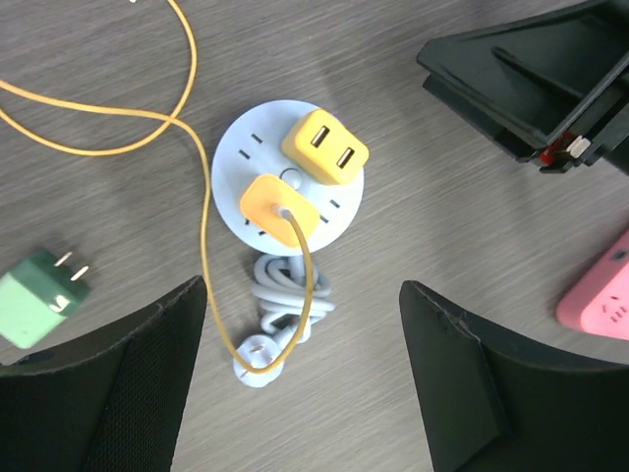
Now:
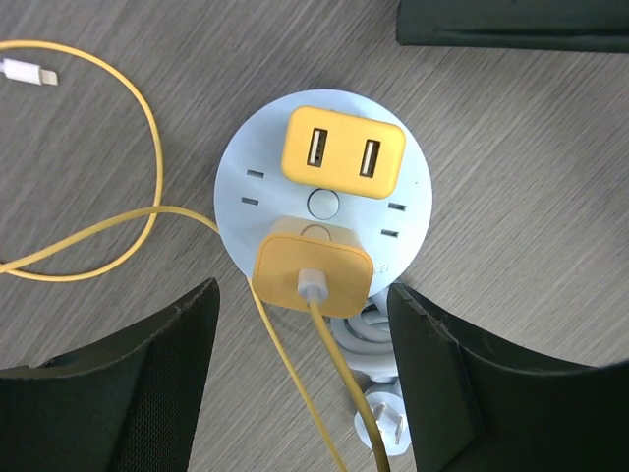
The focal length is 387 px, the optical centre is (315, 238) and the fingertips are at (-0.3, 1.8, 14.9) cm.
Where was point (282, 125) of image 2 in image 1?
[290, 116]
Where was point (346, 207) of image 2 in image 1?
[305, 188]
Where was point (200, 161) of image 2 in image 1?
[211, 113]
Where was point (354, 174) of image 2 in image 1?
[333, 162]
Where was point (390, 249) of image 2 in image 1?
[319, 229]
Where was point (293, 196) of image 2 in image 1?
[275, 165]
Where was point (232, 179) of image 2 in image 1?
[239, 134]
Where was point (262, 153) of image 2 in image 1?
[267, 128]
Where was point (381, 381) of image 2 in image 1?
[267, 328]
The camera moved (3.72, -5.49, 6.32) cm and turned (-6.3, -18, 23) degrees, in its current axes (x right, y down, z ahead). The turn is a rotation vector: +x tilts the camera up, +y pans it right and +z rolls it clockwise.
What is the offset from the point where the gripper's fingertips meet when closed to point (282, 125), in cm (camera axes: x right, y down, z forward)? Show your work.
Same point in image 1: (290, 116)
Lens distortion: small
Corrected for the turn = (290, 116) rotated by (6.3, 18, -23) degrees = (354, 63)
Parallax in x = 354 - 282 = 72 px
Pixels from centre = 354 - 315 = 39 px
Depth = (focal length * move right - pixels from centre * move ahead) / parallax = (387 * 3.72 - 39 * 6.32) / 72 = (1439.64 - 246.48) / 72 = 1193.16 / 72 = 16.6 cm
Right of the camera = (x - centre x) * depth / focal length = (282 - 315) * 16.6 / 387 = -1.4 cm
Down from the camera = (y - centre y) * depth / focal length = (125 - 238) * 16.6 / 387 = -4.8 cm
Offset = (right, down, depth) - fingertips = (-1.4, -4.8, 16.6) - (-0.3, 1.8, 14.9) = (-1.1, -6.6, 1.7) cm
Would the fingertips close on that exact spot? no
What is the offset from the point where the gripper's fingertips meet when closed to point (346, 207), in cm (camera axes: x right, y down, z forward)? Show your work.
Same point in image 1: (305, 188)
Lens distortion: small
Corrected for the turn = (305, 188) rotated by (6.3, 18, -23) degrees = (398, 126)
Parallax in y = 126 - 207 = -81 px
Pixels from centre = 126 - 238 = -112 px
Depth = (focal length * move down - pixels from centre * move ahead) / parallax = (387 * (-5.49) - (-112) * 6.32) / (-81) = (-2124.63 - (-707.84)) / (-81) = -1416.79 / (-81) = 17.5 cm
Right of the camera = (x - centre x) * depth / focal length = (346 - 315) * 17.5 / 387 = 1.4 cm
Down from the camera = (y - centre y) * depth / focal length = (207 - 238) * 17.5 / 387 = -1.4 cm
Offset = (right, down, depth) - fingertips = (1.4, -1.4, 17.5) - (-0.3, 1.8, 14.9) = (1.7, -3.2, 2.6) cm
Would the fingertips close on that exact spot? no
